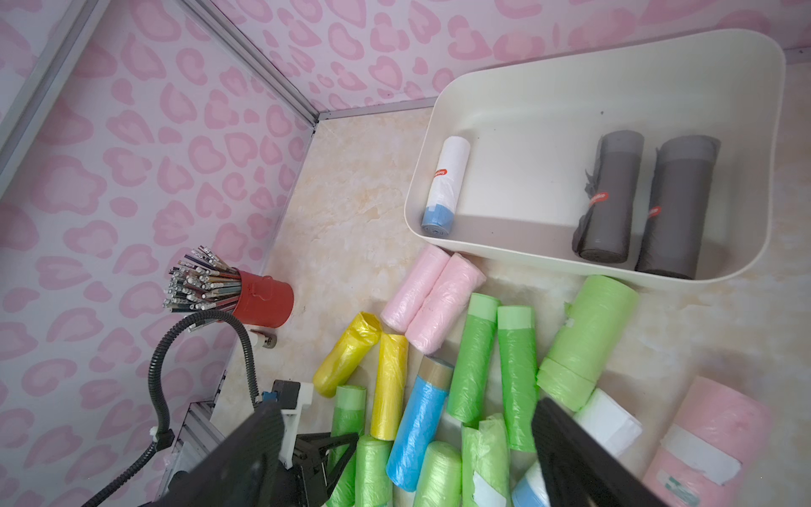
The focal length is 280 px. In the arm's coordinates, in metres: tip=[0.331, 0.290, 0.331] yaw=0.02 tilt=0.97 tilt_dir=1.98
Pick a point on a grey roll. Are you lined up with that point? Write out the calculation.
Grey roll: at (688, 154)
Where the gripper would land if lowered straight down: (521, 396)
Gap right in the image ≈ 0.203 m
Gap up in the image ≈ 0.225 m
Image right, in the arm's axes = (cos(yaw), sin(yaw)) = (cos(0.02), sin(0.02)) = (1.000, 0.020)
Image up, in the arm's axes = (-sin(yaw), cos(yaw)) = (-0.020, 1.000)
Move = gap right · image right + gap up · image up = 0.203 · (1.000, 0.020) + 0.225 · (-0.020, 1.000) = (0.199, 0.229) m
Goal = tip + move = (0.331, 0.290) + (0.199, 0.229) = (0.530, 0.519) m
Length of the move = √(0.199² + 0.229²) = 0.303 m
Lined up (within 0.02 m)? 0.303 ≥ 0.02, so no
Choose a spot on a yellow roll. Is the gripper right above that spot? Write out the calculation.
Yellow roll: at (359, 339)
Where the gripper would land if lowered straight down: (521, 396)
Gap right in the image ≈ -0.222 m
Gap up in the image ≈ 0.068 m
Image right, in the arm's axes = (cos(yaw), sin(yaw)) = (cos(0.02), sin(0.02)) = (1.000, 0.020)
Image up, in the arm's axes = (-sin(yaw), cos(yaw)) = (-0.020, 1.000)
Move = gap right · image right + gap up · image up = -0.222 · (1.000, 0.020) + 0.068 · (-0.020, 1.000) = (-0.223, 0.064) m
Goal = tip + move = (0.331, 0.290) + (-0.223, 0.064) = (0.108, 0.354) m
Length of the move = √((-0.223)² + 0.064²) = 0.232 m
Lined up (within 0.02 m)? 0.232 ≥ 0.02, so no
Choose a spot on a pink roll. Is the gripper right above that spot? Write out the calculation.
Pink roll: at (460, 280)
Where the gripper would land if lowered straight down: (521, 396)
Gap right in the image ≈ -0.057 m
Gap up in the image ≈ 0.131 m
Image right, in the arm's axes = (cos(yaw), sin(yaw)) = (cos(0.02), sin(0.02)) = (1.000, 0.020)
Image up, in the arm's axes = (-sin(yaw), cos(yaw)) = (-0.020, 1.000)
Move = gap right · image right + gap up · image up = -0.057 · (1.000, 0.020) + 0.131 · (-0.020, 1.000) = (-0.060, 0.130) m
Goal = tip + move = (0.331, 0.290) + (-0.060, 0.130) = (0.271, 0.420) m
Length of the move = √((-0.060)² + 0.130²) = 0.143 m
Lined up (within 0.02 m)? 0.143 ≥ 0.02, so no
